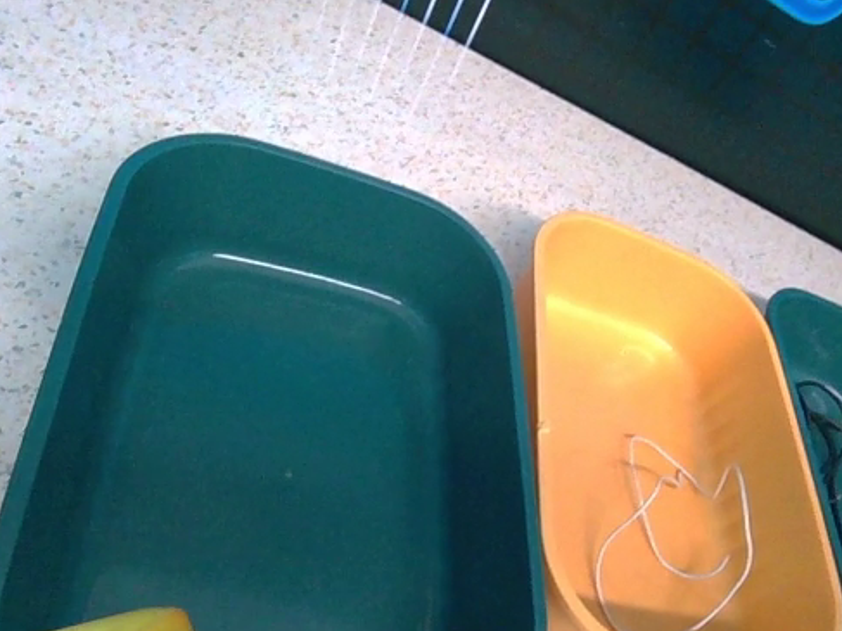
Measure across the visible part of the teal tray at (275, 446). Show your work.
Actual size ≈ 16.6 cm
Edges: (34, 411), (540, 571)
Size in the image = √((540 - 34)² + (571 - 411)²) = 531 px
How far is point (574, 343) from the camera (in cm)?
41.0
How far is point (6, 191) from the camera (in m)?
0.290
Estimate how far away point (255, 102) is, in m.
0.390
